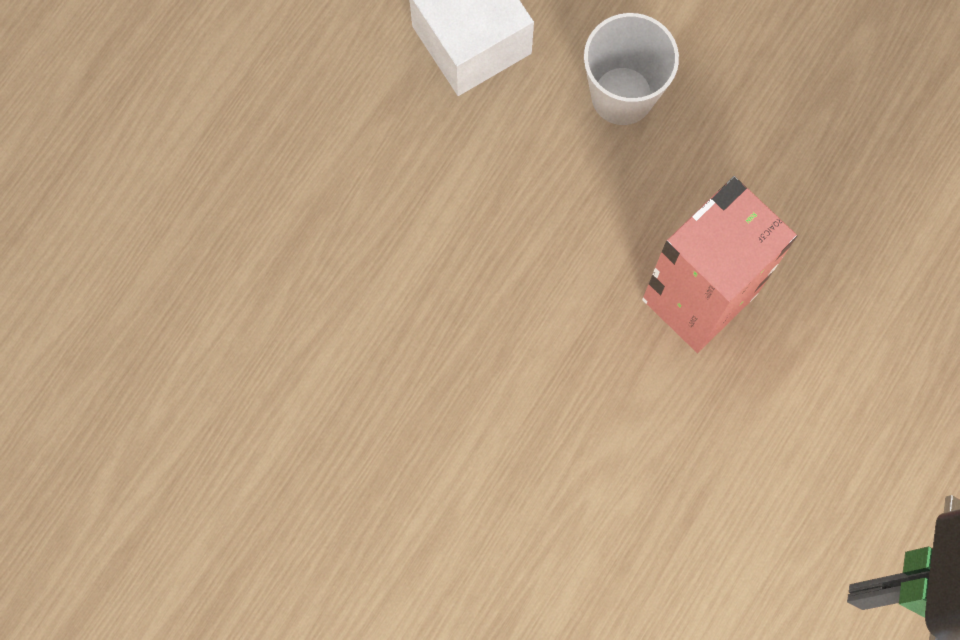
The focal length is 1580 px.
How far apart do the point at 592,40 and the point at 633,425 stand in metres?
0.317

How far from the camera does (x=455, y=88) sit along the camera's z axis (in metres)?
1.358

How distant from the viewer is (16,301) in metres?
1.327

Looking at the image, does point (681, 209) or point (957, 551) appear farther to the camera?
point (681, 209)

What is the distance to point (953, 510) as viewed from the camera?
37.64 inches

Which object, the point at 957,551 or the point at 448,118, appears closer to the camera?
the point at 957,551

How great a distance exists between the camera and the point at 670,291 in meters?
1.241

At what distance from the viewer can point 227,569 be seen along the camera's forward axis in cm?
127.6

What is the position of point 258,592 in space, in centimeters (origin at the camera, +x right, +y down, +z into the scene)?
(-17.8, 21.9, 127.2)

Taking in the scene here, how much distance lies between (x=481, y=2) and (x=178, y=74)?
10.78 inches

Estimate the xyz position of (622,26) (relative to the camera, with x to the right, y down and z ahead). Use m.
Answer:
(0.117, -0.242, 1.306)

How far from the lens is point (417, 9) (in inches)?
51.98

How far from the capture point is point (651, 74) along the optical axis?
1351 mm

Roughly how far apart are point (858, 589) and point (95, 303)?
674mm

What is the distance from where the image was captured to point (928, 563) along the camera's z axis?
37.59 inches

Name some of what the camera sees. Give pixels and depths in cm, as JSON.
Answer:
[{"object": "cup", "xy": [629, 66], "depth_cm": 136.6}]

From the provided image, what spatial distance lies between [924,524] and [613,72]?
1.507 feet

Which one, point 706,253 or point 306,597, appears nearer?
point 706,253
